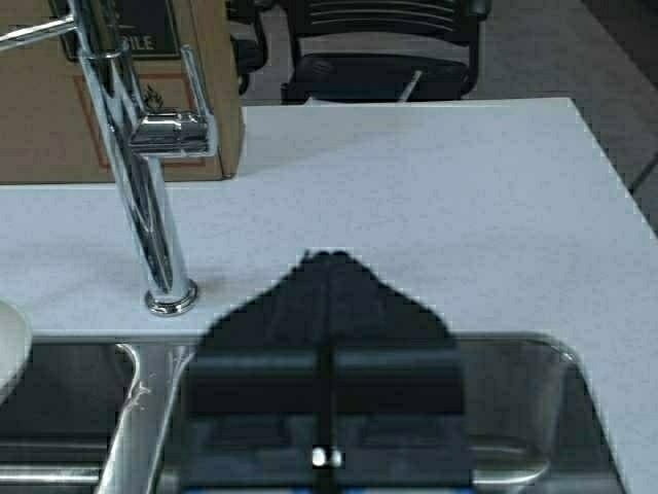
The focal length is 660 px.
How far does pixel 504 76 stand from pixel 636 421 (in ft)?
8.325

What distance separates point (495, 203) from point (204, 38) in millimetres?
403

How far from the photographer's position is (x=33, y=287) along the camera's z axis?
0.715 meters

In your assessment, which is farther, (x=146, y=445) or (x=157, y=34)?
(x=157, y=34)

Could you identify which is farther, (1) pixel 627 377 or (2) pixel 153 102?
(2) pixel 153 102

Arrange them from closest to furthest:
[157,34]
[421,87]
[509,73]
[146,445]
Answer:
[146,445] → [157,34] → [421,87] → [509,73]

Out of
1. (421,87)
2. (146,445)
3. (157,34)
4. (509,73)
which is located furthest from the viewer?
(509,73)

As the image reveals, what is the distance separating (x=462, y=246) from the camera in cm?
75.0

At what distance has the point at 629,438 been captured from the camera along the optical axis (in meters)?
0.539

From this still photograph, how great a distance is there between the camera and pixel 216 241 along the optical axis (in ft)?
2.549

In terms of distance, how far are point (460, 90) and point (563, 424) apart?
1.456 m

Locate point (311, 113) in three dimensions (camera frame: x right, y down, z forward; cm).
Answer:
(-7.4, -18.7, 104.6)

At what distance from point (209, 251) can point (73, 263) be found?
153 millimetres

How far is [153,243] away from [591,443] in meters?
0.446

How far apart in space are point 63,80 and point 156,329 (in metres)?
0.363

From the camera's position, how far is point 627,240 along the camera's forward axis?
0.749 metres

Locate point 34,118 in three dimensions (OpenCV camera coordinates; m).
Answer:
(-0.413, -0.144, 0.837)

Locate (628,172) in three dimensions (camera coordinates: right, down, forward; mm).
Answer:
(900, -197, 2177)

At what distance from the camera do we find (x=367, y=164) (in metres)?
0.909

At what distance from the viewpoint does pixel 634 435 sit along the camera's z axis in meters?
0.541

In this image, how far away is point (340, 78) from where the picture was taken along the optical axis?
6.355ft

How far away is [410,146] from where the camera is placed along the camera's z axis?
94.5cm
